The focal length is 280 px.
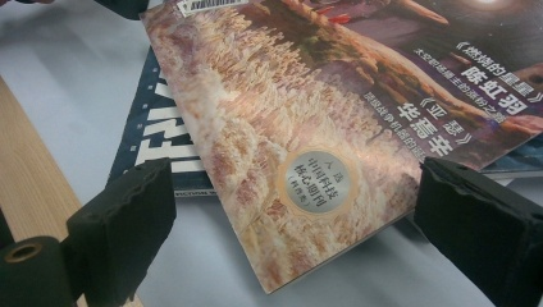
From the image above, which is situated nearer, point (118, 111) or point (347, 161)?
point (347, 161)

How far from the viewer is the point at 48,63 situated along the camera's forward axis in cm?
22.4

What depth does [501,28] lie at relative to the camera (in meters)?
0.128

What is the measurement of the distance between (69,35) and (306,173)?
0.260 metres

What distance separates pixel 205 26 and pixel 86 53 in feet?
0.406

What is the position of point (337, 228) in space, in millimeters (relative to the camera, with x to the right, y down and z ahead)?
(22, 24, 91)

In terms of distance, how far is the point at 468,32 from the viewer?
0.429 feet

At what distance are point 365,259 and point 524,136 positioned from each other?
0.075 metres

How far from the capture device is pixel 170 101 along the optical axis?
14.7 cm

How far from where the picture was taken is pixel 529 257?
2.28 inches

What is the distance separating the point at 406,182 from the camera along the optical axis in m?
0.095

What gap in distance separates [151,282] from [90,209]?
82mm

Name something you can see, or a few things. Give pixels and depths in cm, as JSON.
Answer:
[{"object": "blue cover", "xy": [156, 150], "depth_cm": 12.7}]

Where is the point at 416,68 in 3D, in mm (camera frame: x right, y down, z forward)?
(65, -38, 122)

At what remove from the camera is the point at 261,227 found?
95 mm

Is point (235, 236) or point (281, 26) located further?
point (281, 26)

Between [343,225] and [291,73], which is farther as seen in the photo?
[291,73]

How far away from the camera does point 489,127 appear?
100mm
